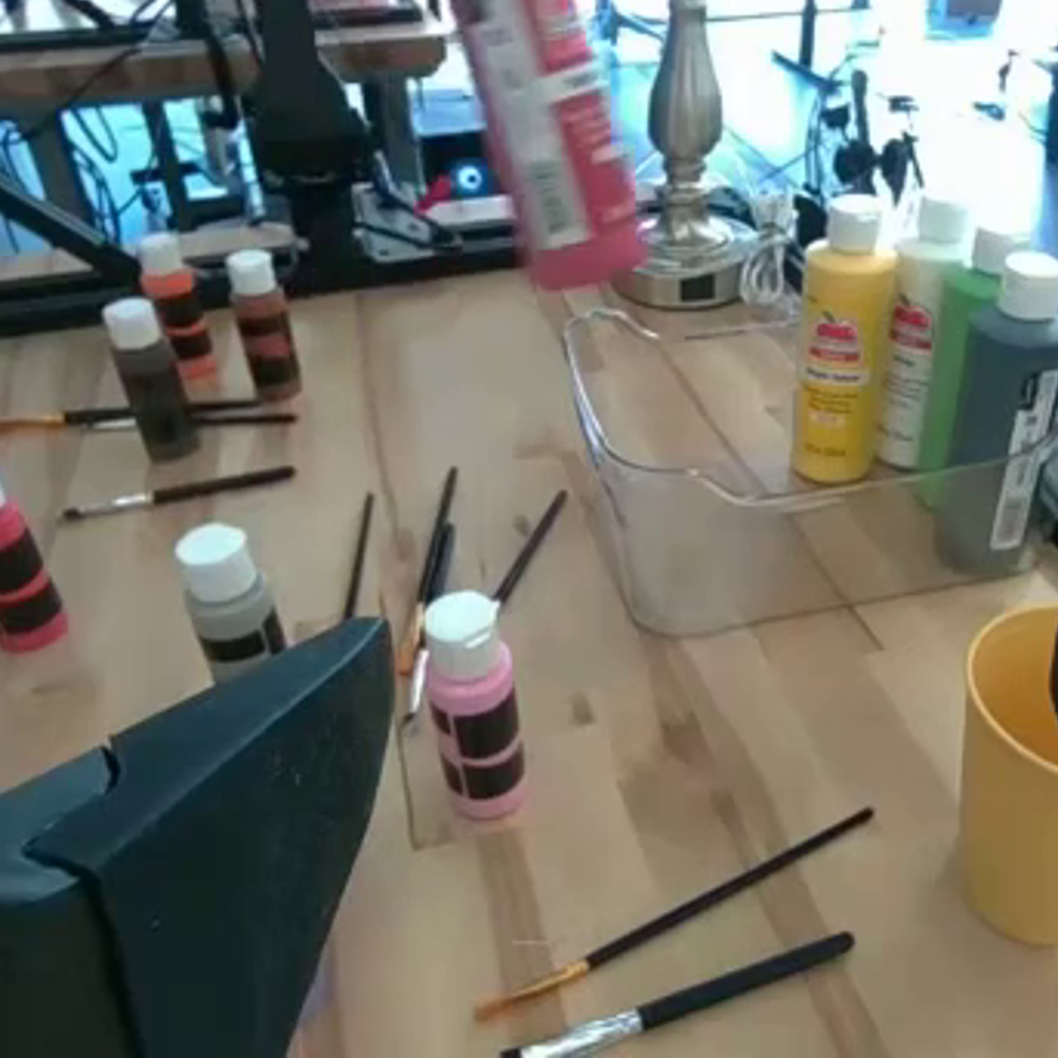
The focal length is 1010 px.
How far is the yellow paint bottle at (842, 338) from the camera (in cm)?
54.8
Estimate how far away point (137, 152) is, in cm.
267.3
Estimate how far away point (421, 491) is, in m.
0.601
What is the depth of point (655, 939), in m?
0.369
